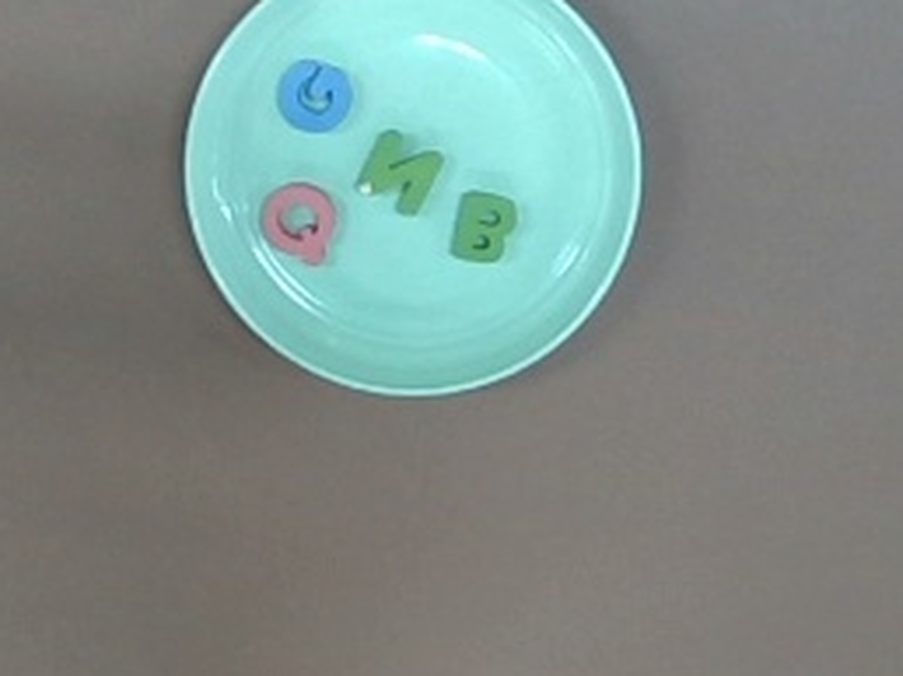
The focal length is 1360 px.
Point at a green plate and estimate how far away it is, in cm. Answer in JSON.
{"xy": [411, 127], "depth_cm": 60.8}
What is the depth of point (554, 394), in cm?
63.3
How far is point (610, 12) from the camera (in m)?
0.59
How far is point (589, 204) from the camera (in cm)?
61.0
